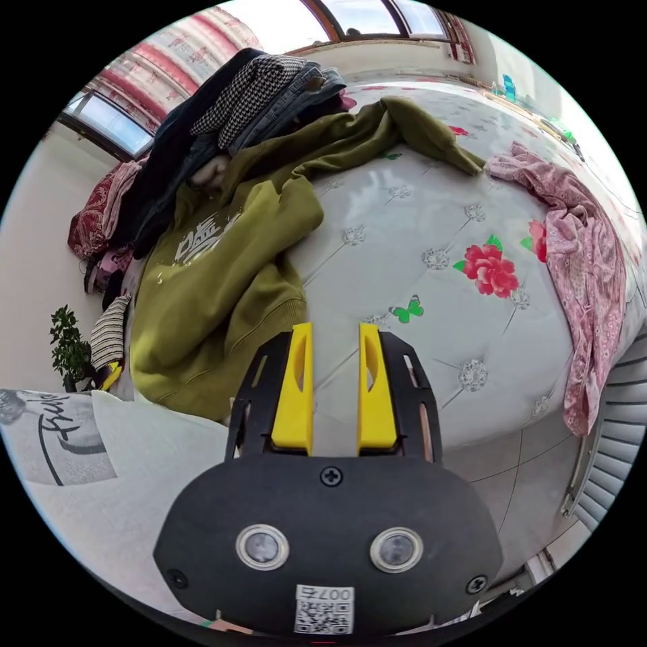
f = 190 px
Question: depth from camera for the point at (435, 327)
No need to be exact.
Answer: 0.17 m

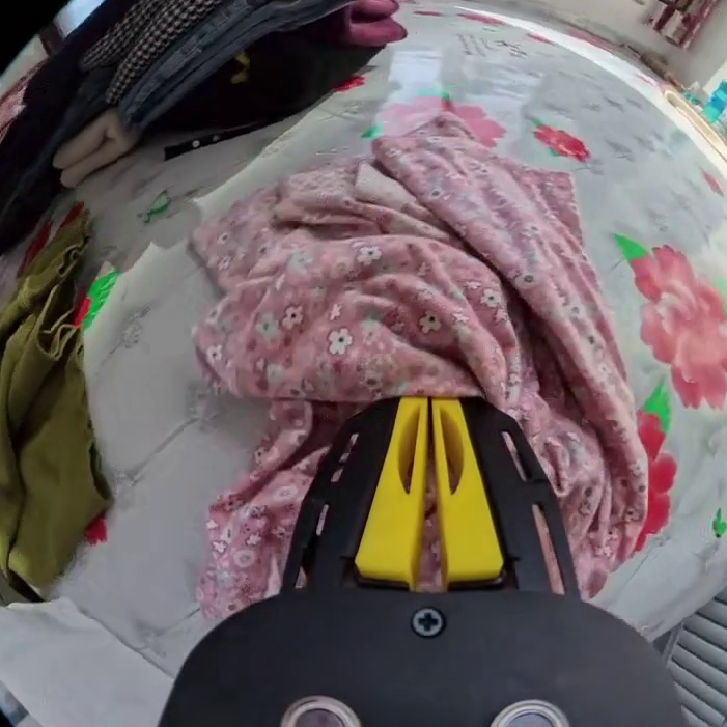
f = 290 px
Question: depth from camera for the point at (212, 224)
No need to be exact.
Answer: 0.22 m

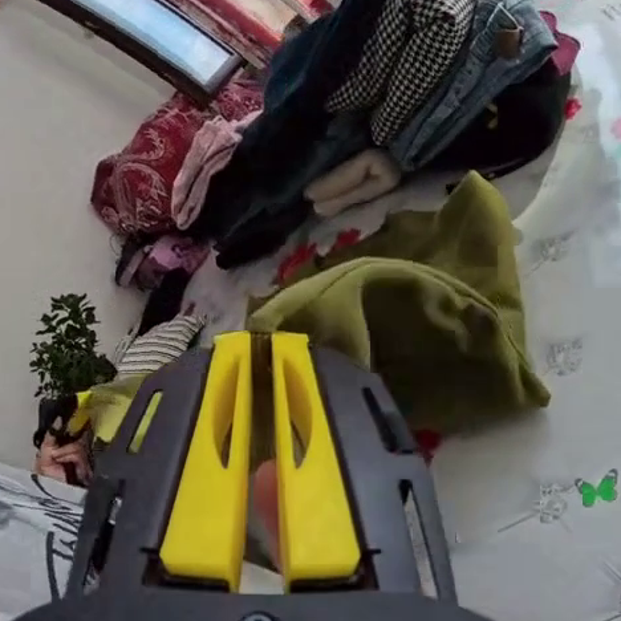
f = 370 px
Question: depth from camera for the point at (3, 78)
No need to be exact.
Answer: 1.26 m

